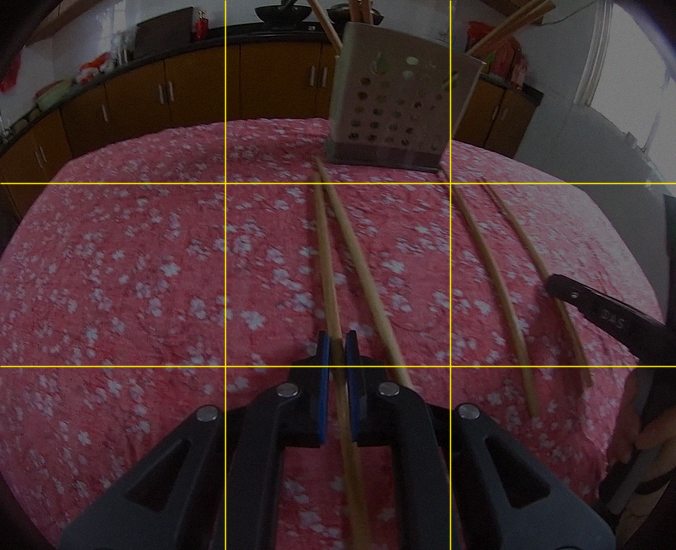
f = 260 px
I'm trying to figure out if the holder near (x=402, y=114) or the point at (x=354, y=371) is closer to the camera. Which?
the point at (x=354, y=371)
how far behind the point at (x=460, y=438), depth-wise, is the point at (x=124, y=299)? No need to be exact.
7 centimeters
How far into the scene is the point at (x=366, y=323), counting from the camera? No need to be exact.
14 centimeters
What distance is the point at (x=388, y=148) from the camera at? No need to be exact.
24 centimeters
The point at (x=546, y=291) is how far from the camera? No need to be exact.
18 centimeters
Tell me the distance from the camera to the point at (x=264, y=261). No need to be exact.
16 centimeters
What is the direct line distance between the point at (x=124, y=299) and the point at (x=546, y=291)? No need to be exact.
33 centimeters
